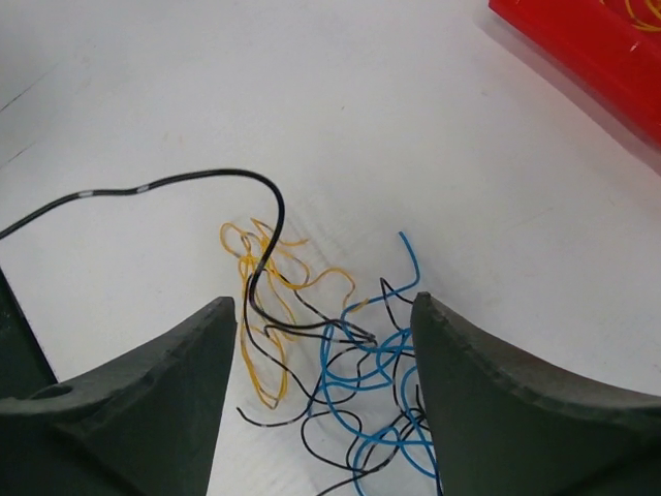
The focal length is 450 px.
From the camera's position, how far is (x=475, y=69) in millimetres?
262

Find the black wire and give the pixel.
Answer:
(189, 176)

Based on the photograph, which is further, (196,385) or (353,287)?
(353,287)

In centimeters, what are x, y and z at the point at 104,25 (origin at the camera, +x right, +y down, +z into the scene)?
(-16.1, -15.8, 31.5)

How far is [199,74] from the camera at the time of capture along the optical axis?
293 mm

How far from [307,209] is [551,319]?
0.143 meters

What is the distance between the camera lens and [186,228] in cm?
27.1

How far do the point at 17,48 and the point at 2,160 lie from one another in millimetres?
89

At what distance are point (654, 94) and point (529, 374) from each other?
0.191 meters

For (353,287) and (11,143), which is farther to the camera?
(11,143)

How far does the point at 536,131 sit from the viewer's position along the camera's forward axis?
24.8 centimetres

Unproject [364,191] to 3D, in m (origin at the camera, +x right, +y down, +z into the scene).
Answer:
(0.019, -0.032, 0.257)

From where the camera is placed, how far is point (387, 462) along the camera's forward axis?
0.738ft

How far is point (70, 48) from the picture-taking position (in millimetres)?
316

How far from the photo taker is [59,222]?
0.941ft

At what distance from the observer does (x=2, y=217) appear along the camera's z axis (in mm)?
295

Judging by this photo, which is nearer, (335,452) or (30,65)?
(335,452)

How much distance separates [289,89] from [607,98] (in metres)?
0.175
